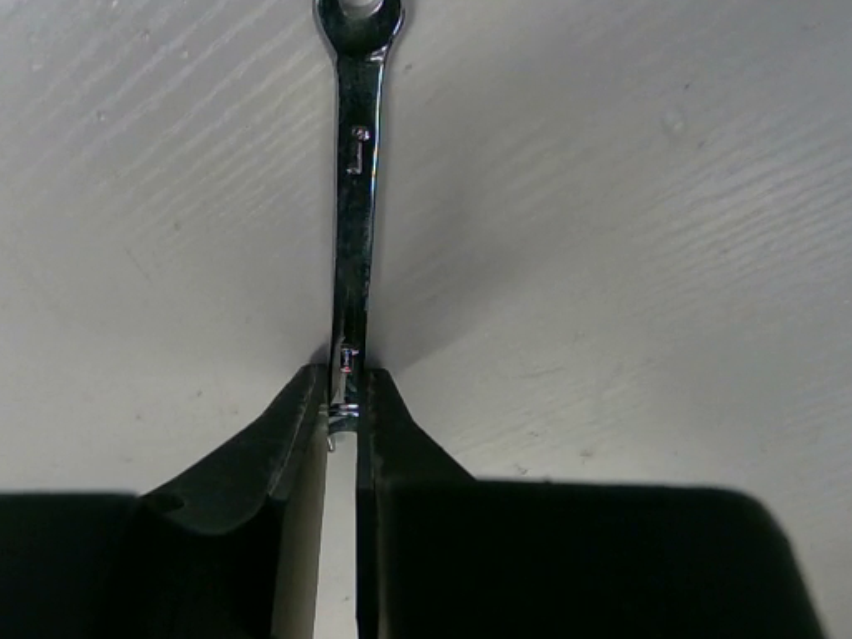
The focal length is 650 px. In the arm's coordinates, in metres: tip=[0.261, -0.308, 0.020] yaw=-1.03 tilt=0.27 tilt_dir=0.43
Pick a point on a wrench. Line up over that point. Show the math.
Wrench: at (359, 39)
Going straight down, the gripper lands at: (341, 381)
Error right in the image ≈ 0.004 m
Error up in the image ≈ 0.076 m
Image right, in the arm's axes = (cos(yaw), sin(yaw)) = (cos(-1.03), sin(-1.03)) = (0.515, -0.857)
Image up, in the arm's axes = (-sin(yaw), cos(yaw)) = (0.857, 0.515)
Move = error right × image right + error up × image up = 0.004 × (0.515, -0.857) + 0.076 × (0.857, 0.515) = (0.067, 0.036) m
New position = tip + move = (0.261, -0.308) + (0.067, 0.036) = (0.328, -0.272) m
Distance to move = √(0.067² + 0.036²) = 0.076 m
Lined up already (within 0.02 m)? 0.076 ≥ 0.02, so no
